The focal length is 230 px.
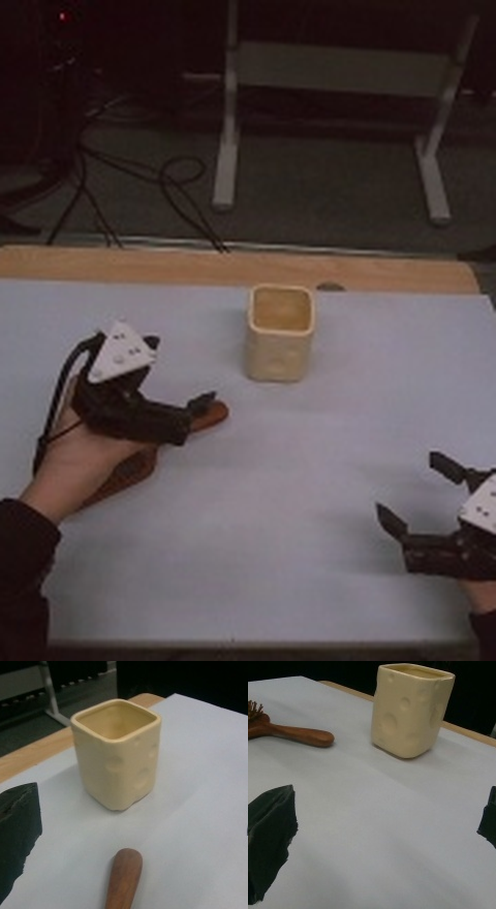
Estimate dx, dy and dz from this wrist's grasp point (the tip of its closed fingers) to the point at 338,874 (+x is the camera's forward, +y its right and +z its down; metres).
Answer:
(0.059, -0.032, 0.062)

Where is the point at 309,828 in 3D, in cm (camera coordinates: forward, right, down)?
(20.3, -5.7, 4.0)

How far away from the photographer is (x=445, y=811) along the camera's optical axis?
0.245 metres

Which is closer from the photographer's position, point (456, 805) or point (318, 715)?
point (456, 805)

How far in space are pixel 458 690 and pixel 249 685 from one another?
144.9 cm

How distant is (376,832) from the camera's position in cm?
21.0

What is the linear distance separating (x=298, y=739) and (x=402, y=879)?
0.241 m

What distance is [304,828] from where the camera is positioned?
0.204 m

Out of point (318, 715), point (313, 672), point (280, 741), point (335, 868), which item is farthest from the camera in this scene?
point (313, 672)

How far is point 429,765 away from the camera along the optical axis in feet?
1.046

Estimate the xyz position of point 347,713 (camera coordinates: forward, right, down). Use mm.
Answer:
(454, -49, -146)

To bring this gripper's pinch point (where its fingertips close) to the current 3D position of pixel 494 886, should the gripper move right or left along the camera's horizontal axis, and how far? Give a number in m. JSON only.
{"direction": "right", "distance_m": 0.091}

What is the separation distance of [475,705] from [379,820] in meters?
1.601

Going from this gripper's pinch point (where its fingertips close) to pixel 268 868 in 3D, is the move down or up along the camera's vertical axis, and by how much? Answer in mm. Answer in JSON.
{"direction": "down", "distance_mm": 20}

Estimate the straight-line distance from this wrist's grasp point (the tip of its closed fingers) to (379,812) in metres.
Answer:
0.121

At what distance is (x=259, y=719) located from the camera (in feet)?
1.091

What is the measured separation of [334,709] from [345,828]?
12.92 inches

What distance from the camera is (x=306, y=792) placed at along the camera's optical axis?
24.3 cm

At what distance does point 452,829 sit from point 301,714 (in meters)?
0.340

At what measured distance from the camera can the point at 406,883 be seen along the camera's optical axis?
17.2 cm

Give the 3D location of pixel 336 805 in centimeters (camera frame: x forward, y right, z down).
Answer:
(23.3, -3.7, 2.1)

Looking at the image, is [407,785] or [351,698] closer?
[407,785]

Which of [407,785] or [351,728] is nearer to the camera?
[407,785]

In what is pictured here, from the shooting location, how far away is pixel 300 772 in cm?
27.3

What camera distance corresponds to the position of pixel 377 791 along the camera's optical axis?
0.259 metres

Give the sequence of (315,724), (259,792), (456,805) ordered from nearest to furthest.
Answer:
(259,792) < (456,805) < (315,724)

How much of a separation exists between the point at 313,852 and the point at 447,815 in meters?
0.141
